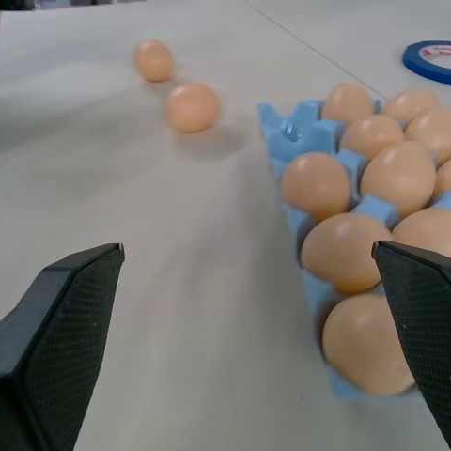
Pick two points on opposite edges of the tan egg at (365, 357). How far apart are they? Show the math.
True span ≈ 4.3 cm
Endpoints: (346, 299), (378, 395)
Span in the image = √((378 - 346)² + (395 - 299)²) = 101 px
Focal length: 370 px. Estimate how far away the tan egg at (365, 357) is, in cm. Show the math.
Distance from the camera = focal length · true span / span in the image = 370 · 4.3 / 101 = 15.8 cm
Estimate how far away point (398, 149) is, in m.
0.236
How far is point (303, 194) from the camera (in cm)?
22.6
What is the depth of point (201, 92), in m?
0.321
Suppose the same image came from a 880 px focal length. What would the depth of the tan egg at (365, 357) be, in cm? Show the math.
Distance from the camera = focal length · true span / span in the image = 880 · 4.3 / 101 = 37.5 cm
